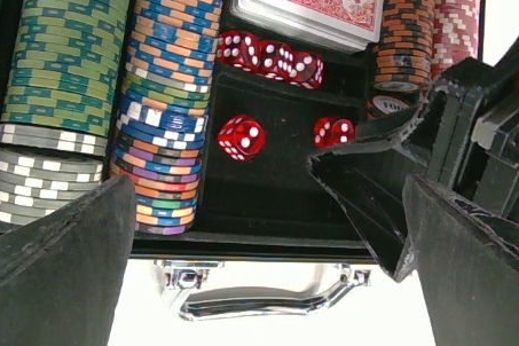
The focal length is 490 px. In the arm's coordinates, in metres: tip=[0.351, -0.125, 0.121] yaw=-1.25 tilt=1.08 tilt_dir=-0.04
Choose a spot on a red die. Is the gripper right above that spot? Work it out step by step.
Red die: pixel (241, 134)
Where the gripper would land: (180, 182)
Offset right in the image ≈ 0.043 m
Offset up in the image ≈ 0.024 m
Image right, in the arm's axes = (cos(yaw), sin(yaw)) = (cos(-1.25), sin(-1.25)) = (0.315, -0.949)
Image up, in the arm's axes = (-sin(yaw), cos(yaw)) = (0.949, 0.315)
Move = offset right * image right + offset up * image up = 0.043 * (0.315, -0.949) + 0.024 * (0.949, 0.315) = (0.036, -0.033) m
Target = tip + move = (0.351, -0.125) + (0.036, -0.033) = (0.387, -0.158) m
Distance to move = sqrt(0.036^2 + (-0.033)^2) = 0.049 m
Lined up (within 0.02 m)? 0.049 >= 0.02, so no
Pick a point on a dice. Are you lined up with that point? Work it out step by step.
Dice: pixel (331, 126)
Where the gripper would land: (180, 182)
Offset right in the image ≈ 0.103 m
Offset up in the image ≈ 0.031 m
Image right, in the arm's axes = (cos(yaw), sin(yaw)) = (cos(-1.25), sin(-1.25)) = (0.315, -0.949)
Image up, in the arm's axes = (-sin(yaw), cos(yaw)) = (0.949, 0.315)
Move = offset right * image right + offset up * image up = 0.103 * (0.315, -0.949) + 0.031 * (0.949, 0.315) = (0.062, -0.088) m
Target = tip + move = (0.351, -0.125) + (0.062, -0.088) = (0.413, -0.213) m
Distance to move = sqrt(0.062^2 + (-0.088)^2) = 0.108 m
Lined up (within 0.02 m)? 0.108 >= 0.02, so no
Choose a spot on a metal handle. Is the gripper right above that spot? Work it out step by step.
Metal handle: pixel (199, 309)
Where the gripper would land: (180, 182)
Offset right in the image ≈ 0.029 m
Offset up in the image ≈ -0.065 m
Image right, in the arm's axes = (cos(yaw), sin(yaw)) = (cos(-1.25), sin(-1.25)) = (0.315, -0.949)
Image up, in the arm's axes = (-sin(yaw), cos(yaw)) = (0.949, 0.315)
Move = offset right * image right + offset up * image up = 0.029 * (0.315, -0.949) + (-0.065) * (0.949, 0.315) = (-0.053, -0.048) m
Target = tip + move = (0.351, -0.125) + (-0.053, -0.048) = (0.298, -0.173) m
Distance to move = sqrt((-0.053)^2 + (-0.048)^2) = 0.072 m
Lined up (within 0.02 m)? 0.072 >= 0.02, so no
